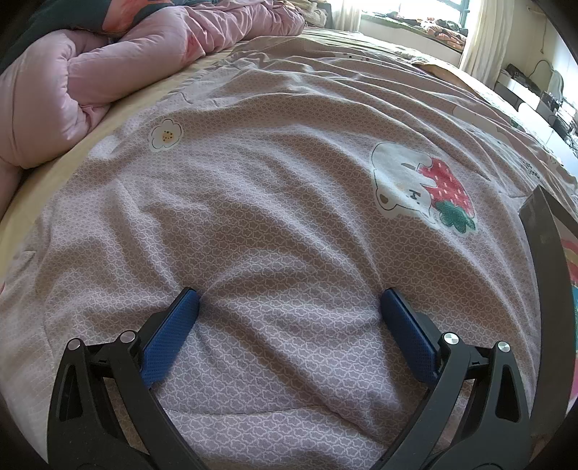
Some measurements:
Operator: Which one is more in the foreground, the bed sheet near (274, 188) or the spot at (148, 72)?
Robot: The closer one is the bed sheet near (274, 188).
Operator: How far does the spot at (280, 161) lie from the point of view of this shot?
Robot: Roughly 14.1cm.
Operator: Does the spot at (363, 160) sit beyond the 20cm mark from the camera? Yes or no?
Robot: no
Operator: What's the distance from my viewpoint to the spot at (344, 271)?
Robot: It's 9.9cm away.
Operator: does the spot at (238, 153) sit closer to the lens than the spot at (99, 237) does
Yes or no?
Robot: no
